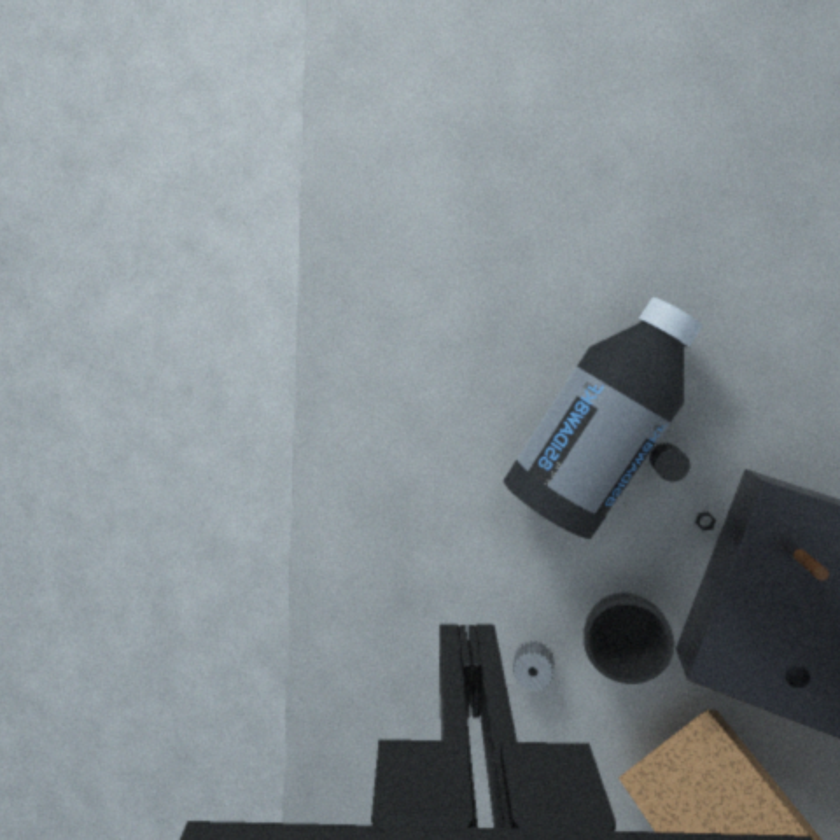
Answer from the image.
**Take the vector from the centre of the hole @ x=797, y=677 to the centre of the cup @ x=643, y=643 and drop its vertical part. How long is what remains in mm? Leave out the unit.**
83

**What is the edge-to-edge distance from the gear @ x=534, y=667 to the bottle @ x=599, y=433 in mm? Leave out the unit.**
79

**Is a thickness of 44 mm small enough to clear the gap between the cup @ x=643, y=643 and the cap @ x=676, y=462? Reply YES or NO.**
YES.

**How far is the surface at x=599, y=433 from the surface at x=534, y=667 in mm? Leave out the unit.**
162

